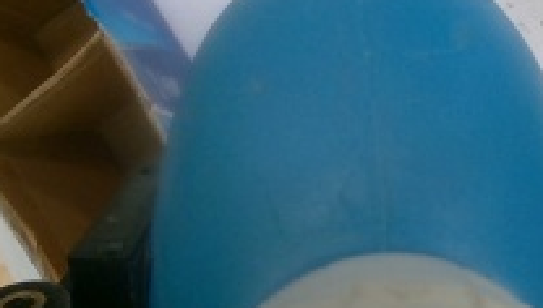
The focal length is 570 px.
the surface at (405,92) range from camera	7.5 centimeters
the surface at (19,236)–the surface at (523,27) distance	36.1 centimeters
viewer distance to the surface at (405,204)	6.8 centimeters
